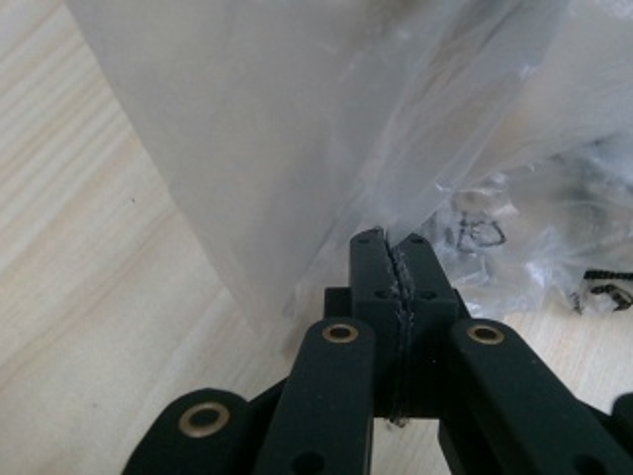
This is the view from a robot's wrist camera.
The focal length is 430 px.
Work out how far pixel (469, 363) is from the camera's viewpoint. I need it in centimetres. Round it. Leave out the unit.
6
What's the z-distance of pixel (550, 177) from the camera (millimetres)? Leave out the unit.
126
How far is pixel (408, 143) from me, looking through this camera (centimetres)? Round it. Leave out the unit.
13
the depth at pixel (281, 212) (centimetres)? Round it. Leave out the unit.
14
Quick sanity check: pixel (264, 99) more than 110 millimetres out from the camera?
yes
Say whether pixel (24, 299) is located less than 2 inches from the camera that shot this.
no
